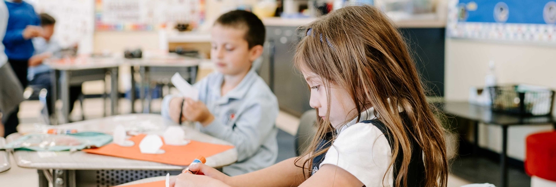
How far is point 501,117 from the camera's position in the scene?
257 cm

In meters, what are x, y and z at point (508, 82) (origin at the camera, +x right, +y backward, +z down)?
(1.48, -3.11, -0.07)

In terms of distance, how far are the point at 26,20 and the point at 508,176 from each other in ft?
12.4

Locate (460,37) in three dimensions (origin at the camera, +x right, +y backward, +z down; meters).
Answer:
(1.33, -3.52, -0.41)

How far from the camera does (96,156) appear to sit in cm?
124

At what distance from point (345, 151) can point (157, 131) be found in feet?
2.98

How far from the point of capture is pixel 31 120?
474 centimetres

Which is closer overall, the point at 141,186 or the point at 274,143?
the point at 141,186

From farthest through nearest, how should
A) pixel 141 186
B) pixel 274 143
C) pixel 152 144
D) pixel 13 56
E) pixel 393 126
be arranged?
pixel 13 56 → pixel 274 143 → pixel 152 144 → pixel 141 186 → pixel 393 126

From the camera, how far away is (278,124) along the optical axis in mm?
4805

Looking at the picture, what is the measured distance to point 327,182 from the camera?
0.80m

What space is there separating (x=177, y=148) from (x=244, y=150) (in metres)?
0.31

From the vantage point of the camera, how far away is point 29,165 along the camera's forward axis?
45.4 inches

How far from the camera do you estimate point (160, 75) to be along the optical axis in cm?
417

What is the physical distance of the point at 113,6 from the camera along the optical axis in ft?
21.3

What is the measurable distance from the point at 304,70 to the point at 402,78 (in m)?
0.18

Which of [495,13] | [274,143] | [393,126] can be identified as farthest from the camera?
[495,13]

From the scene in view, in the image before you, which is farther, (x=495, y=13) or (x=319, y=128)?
(x=495, y=13)

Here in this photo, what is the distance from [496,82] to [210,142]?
233cm

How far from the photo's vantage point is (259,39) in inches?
74.9

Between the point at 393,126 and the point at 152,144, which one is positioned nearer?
the point at 393,126

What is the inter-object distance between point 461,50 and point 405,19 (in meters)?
0.46

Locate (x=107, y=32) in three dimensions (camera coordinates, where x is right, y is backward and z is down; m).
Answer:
(-2.28, -6.47, -0.81)
